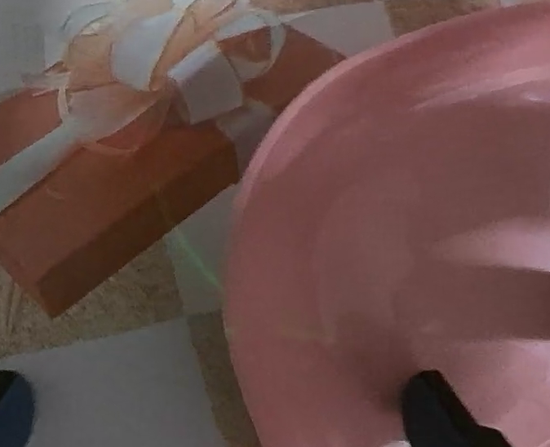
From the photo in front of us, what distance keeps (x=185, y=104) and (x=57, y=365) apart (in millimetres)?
72

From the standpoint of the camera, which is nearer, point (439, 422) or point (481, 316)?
point (439, 422)

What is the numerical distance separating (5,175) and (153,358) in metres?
0.059

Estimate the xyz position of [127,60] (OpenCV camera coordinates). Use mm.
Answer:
(-35, -40, 114)

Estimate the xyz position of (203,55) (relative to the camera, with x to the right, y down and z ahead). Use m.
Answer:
(-0.017, -0.041, 0.117)

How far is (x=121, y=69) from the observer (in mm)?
114

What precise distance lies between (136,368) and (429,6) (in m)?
0.123

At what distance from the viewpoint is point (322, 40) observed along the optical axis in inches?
4.75

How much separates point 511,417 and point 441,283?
0.163 feet

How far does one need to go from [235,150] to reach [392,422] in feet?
0.264

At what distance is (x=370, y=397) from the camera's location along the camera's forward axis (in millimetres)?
120

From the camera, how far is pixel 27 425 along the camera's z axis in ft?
0.346

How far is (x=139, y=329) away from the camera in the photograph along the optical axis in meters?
0.118

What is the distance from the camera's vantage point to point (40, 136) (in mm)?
112

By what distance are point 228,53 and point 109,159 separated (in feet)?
0.126

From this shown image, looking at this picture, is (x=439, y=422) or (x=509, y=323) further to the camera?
(x=509, y=323)

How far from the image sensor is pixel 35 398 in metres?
0.113

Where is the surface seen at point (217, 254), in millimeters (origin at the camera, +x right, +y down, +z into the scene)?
(-14, 7, 119)

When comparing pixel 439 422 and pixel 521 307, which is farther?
pixel 521 307

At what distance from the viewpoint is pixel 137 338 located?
118 millimetres

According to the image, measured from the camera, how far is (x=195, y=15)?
0.381 ft
